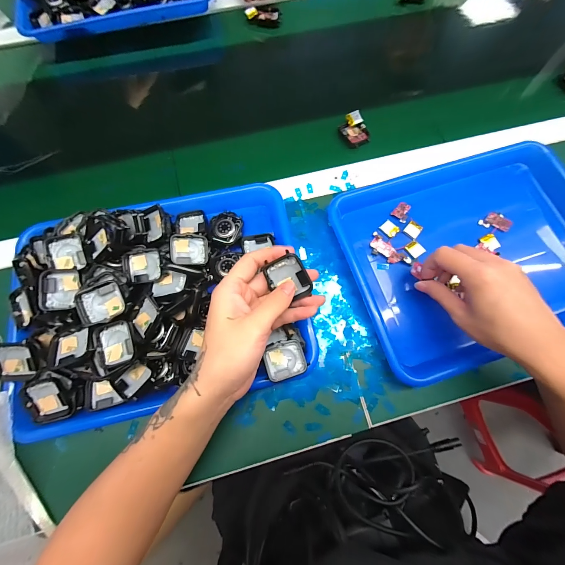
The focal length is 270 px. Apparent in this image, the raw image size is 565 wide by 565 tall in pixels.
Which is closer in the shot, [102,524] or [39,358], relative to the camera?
[102,524]

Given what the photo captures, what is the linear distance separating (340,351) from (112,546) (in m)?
0.27

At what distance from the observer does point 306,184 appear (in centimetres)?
38.9

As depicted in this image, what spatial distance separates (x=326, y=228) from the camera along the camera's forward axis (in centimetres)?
37.5

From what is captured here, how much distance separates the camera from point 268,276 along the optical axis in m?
0.26

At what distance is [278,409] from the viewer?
0.31 meters

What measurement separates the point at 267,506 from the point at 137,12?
0.77 metres

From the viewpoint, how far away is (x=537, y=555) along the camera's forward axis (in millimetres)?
257

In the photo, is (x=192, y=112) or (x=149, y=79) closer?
(x=149, y=79)

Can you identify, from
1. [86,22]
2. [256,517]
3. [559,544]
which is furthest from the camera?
[86,22]

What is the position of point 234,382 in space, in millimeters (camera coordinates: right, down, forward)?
(-38, 81, 223)

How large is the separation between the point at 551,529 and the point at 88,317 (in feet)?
1.67

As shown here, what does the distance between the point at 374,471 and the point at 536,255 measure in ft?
1.31

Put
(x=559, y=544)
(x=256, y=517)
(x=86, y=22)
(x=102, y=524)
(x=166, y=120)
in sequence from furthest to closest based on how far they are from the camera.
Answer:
1. (x=166, y=120)
2. (x=86, y=22)
3. (x=256, y=517)
4. (x=559, y=544)
5. (x=102, y=524)

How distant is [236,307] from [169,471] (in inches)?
5.94

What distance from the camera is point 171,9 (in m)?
0.45

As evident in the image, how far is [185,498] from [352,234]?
3.115ft

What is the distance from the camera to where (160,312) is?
10.83 inches

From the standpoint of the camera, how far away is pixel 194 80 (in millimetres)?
912

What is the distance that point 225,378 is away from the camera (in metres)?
0.22

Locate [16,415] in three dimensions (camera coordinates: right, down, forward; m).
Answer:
(-0.267, 0.135, 0.285)

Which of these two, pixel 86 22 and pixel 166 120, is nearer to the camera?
pixel 86 22

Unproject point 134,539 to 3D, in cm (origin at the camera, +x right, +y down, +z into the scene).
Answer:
(-12.6, 22.0, 24.1)
